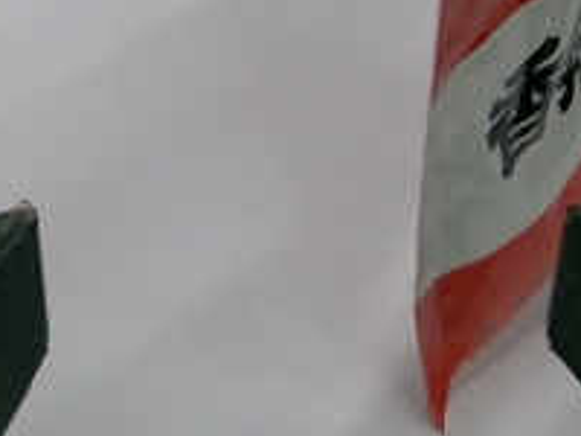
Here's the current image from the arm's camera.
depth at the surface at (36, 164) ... 9.5 inches
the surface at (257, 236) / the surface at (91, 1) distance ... 6.1 inches
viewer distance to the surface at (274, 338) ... 8.1 inches
